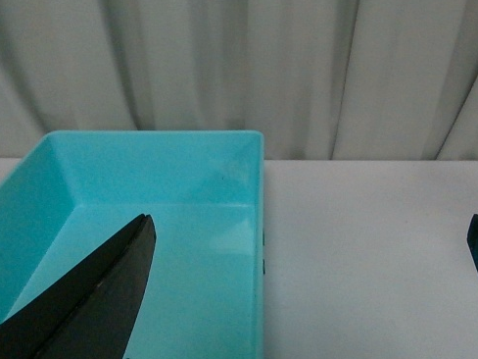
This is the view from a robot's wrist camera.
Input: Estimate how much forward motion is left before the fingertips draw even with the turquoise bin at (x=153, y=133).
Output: around 29.8 cm
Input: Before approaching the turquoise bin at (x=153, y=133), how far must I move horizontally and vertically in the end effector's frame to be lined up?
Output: 13.8 cm left; 14.6 cm down
